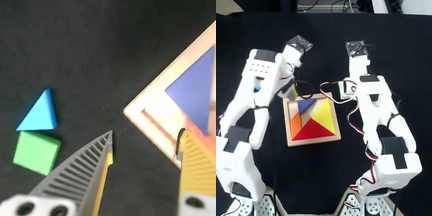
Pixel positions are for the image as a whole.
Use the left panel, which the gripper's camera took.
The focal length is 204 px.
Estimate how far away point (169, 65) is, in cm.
14.9
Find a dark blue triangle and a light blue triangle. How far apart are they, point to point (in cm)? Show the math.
Dark blue triangle: pixel (195, 90), depth ≈ 15.4 cm
Light blue triangle: pixel (38, 114), depth ≈ 17.1 cm
Gap across the image ≈ 12.7 cm
Depth gap = 17.1 - 15.4 = 1.7 cm
Distance = √(gap across the image² + depth gap²) = √(12.7² + 1.7²) = 12.8 cm
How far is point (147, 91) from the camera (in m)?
0.155
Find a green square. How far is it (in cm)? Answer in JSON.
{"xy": [37, 152], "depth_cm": 18.2}
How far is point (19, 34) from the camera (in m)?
0.158
